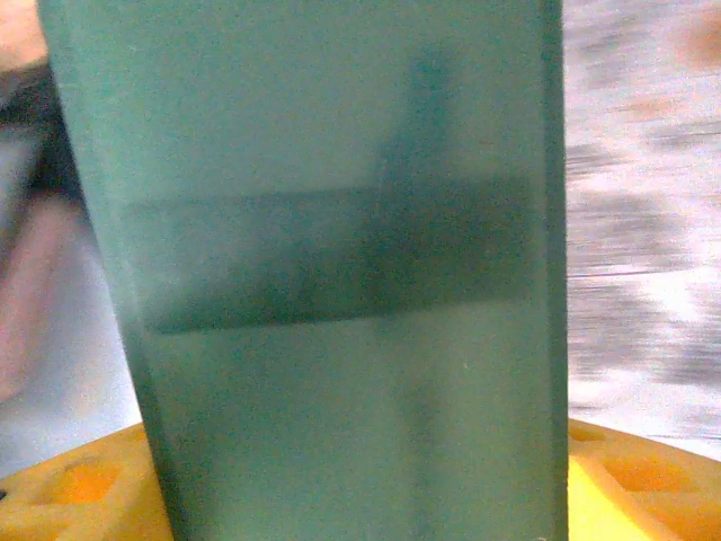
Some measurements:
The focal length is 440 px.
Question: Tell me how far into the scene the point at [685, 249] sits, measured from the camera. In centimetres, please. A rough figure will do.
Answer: 23 cm.

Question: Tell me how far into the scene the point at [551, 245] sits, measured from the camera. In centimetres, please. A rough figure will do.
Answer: 6 cm.

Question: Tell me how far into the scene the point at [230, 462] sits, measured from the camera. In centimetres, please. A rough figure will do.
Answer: 6 cm.

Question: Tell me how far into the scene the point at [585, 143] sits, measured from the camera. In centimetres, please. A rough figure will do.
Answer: 26 cm.

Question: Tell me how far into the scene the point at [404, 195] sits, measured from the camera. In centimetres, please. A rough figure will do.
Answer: 6 cm.

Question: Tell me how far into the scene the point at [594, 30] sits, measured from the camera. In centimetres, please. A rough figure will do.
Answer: 27 cm.

